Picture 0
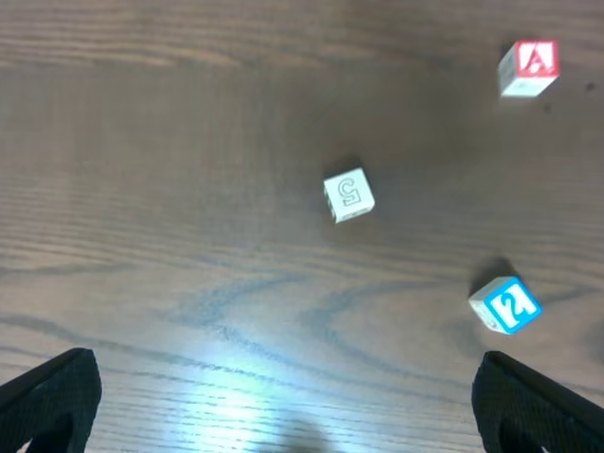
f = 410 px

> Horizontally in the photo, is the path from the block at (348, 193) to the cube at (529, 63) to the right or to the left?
right
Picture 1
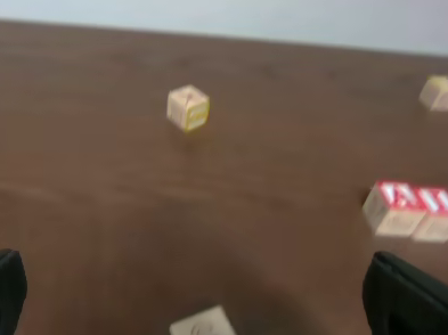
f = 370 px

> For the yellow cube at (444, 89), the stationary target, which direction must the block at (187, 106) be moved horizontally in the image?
right
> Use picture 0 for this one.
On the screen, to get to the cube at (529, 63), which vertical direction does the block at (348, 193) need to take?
up
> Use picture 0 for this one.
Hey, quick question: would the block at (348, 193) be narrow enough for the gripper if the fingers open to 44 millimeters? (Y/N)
Y
